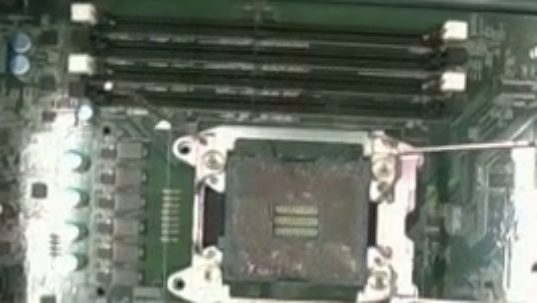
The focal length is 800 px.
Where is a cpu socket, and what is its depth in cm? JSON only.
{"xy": [303, 209], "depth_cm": 32.9}
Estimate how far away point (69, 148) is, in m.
0.330
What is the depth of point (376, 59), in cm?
33.0
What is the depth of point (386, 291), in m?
0.328
